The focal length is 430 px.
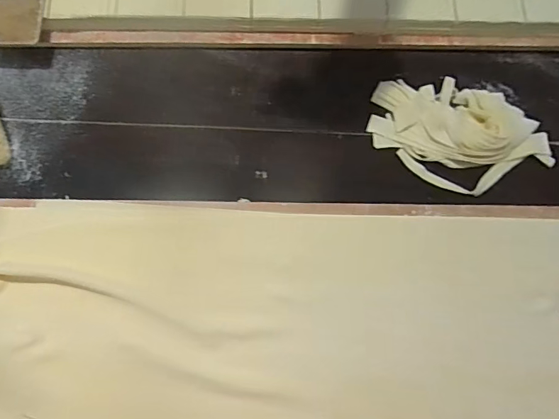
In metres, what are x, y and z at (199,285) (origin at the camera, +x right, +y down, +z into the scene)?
(-0.109, 0.099, 0.572)

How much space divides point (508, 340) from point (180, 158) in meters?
0.479

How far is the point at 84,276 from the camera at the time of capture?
0.532m

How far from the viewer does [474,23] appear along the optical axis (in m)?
0.648

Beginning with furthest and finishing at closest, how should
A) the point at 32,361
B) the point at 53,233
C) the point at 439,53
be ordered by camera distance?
the point at 439,53 > the point at 53,233 > the point at 32,361

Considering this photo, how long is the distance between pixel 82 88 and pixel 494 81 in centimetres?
60.1

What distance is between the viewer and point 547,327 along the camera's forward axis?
24.05 inches

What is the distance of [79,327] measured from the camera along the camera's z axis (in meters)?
0.513

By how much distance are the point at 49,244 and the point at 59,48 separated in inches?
11.51

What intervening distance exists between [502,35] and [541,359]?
1.444 feet

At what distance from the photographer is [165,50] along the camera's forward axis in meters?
0.583

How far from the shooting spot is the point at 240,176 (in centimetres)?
60.8

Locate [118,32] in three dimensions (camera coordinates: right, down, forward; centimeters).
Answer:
(-23.2, -25.4, 57.6)

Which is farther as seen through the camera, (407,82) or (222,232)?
(407,82)

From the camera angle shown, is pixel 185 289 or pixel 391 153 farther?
pixel 391 153

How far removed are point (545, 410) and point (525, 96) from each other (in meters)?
0.426

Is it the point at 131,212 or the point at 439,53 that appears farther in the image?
the point at 439,53

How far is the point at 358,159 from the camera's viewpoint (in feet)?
2.082

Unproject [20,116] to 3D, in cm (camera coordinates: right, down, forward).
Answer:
(-36.7, -13.1, 55.3)

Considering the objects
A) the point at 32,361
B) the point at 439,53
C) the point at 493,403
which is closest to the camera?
the point at 32,361

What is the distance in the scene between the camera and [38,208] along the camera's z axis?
20.48 inches

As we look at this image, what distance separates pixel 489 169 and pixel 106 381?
58.3 centimetres

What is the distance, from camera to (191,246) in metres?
0.569
